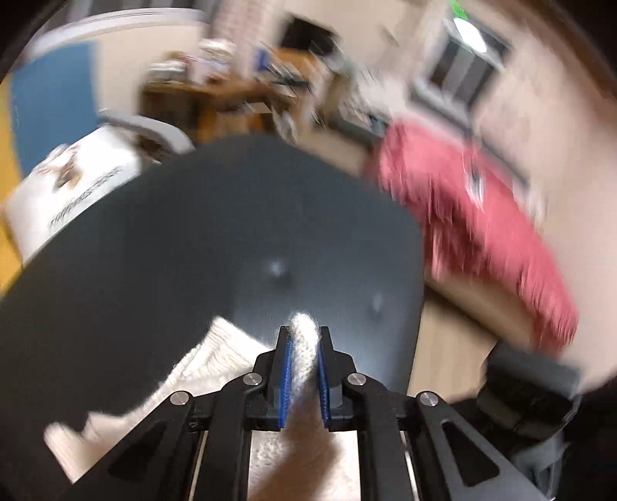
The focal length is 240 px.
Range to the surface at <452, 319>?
107.3cm
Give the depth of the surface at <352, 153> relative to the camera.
202.0cm
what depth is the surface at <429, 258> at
91.2cm
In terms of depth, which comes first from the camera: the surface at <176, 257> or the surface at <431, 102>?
The surface at <176, 257>
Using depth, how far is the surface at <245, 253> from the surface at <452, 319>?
119.2cm
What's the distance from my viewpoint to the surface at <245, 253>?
32.4cm
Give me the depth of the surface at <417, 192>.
78.2cm
